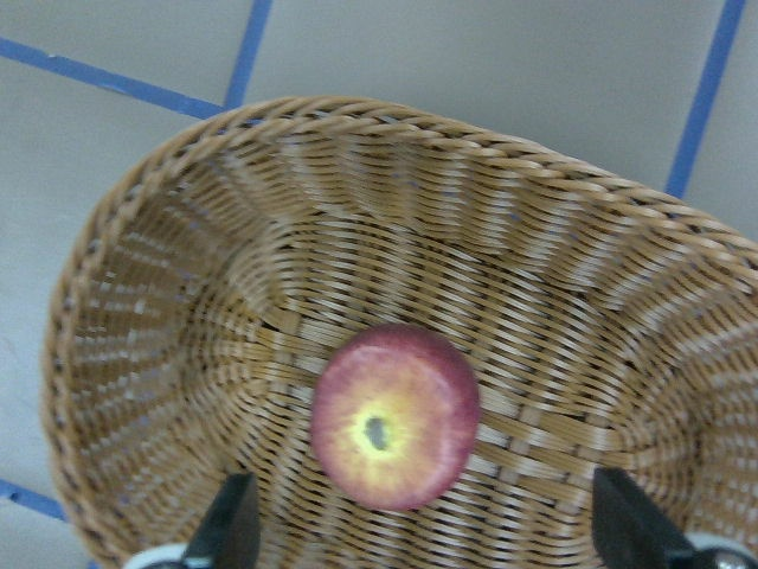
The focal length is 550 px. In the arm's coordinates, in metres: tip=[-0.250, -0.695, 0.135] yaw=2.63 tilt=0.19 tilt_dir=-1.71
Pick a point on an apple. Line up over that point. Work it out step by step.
Apple: pixel (396, 396)
Spot straight below the gripper: (422, 435)
Gap right in the image ≈ -0.011 m
Gap up in the image ≈ 0.016 m
Image right, in the arm's axes = (cos(yaw), sin(yaw)) = (cos(2.63), sin(2.63)) = (-0.872, 0.490)
Image up, in the arm's axes = (-sin(yaw), cos(yaw)) = (-0.490, -0.872)
Move = gap right × image right + gap up × image up = -0.011 × (-0.872, 0.490) + 0.016 × (-0.490, -0.872) = (0.002, -0.019) m
Target = tip + move = (-0.250, -0.695) + (0.002, -0.019) = (-0.248, -0.714) m
Distance to move = √(0.002² + (-0.019)²) = 0.019 m
Lined up before the move (within 0.02 m)? 0.019 < 0.02, so yes
